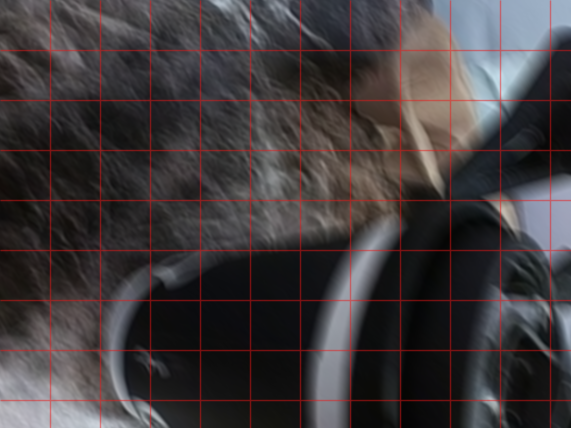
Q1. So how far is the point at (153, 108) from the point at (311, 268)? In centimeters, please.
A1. 10.5

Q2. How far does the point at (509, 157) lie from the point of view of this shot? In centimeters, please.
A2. 18.7

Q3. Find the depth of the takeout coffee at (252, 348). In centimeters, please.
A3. 12.4

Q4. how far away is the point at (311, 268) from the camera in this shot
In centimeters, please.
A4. 12.7

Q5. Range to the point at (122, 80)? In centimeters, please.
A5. 18.9

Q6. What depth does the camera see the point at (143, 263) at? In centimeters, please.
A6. 19.1

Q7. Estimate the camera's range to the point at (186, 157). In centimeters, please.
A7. 21.1

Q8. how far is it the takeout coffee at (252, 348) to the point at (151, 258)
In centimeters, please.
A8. 8.3

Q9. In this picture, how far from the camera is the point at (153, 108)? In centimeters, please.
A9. 19.9

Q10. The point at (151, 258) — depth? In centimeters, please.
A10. 19.4

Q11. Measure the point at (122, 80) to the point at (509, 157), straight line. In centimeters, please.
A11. 14.3

